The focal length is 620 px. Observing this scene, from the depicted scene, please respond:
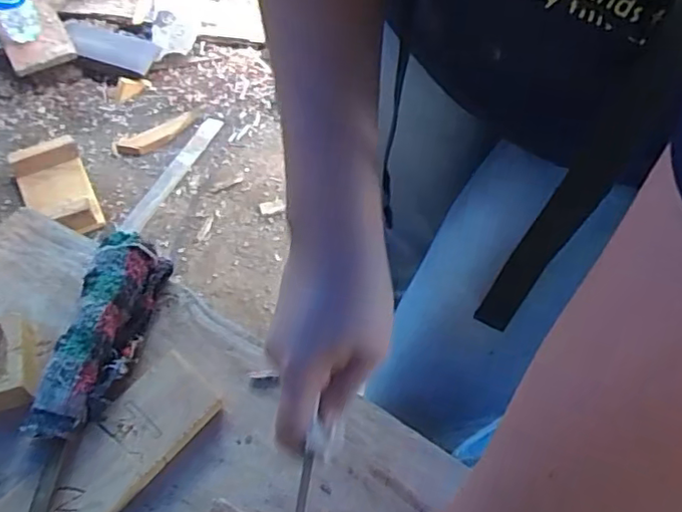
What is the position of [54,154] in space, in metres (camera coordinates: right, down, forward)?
(-0.716, -0.254, 1.499)

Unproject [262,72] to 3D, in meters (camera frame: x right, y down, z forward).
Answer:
(-0.218, -0.505, 1.691)

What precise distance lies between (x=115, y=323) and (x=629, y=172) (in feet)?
1.155

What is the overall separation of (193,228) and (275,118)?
0.409 m

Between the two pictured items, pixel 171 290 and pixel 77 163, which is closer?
pixel 171 290

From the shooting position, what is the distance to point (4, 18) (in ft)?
5.341

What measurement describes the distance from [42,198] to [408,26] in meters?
1.262

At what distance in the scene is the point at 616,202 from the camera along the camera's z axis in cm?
33.2

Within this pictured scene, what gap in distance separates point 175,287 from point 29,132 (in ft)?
4.339

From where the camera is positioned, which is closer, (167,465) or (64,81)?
(167,465)

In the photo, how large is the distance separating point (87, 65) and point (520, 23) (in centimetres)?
160.8

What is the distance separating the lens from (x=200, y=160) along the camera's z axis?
4.965 feet

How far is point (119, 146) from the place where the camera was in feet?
5.030

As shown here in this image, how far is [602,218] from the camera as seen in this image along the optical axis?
1.143 feet

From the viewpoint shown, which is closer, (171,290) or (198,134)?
(171,290)

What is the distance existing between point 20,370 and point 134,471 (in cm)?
11.4

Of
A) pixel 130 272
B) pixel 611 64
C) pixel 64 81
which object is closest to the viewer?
pixel 611 64

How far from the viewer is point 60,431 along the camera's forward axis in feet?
1.312

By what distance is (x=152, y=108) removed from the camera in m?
1.609

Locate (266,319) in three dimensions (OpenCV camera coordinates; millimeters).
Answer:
(-155, 131, 1262)

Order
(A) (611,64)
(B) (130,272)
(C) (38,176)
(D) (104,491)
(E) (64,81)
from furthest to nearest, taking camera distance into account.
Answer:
(E) (64,81), (C) (38,176), (B) (130,272), (D) (104,491), (A) (611,64)

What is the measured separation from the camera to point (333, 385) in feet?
1.130

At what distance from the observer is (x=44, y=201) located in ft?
4.538
